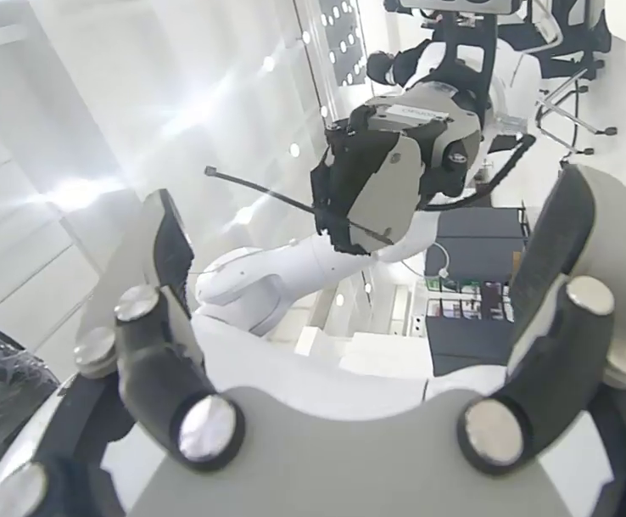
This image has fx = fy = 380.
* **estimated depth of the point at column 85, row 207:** 4.96 m
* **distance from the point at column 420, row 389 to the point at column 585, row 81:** 3.03 m
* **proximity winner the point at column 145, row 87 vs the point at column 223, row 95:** the point at column 145, row 87
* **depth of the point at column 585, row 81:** 2.32 m
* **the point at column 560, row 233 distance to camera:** 0.08 m
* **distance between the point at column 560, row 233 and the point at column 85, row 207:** 5.68 m
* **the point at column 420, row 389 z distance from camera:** 0.40 m
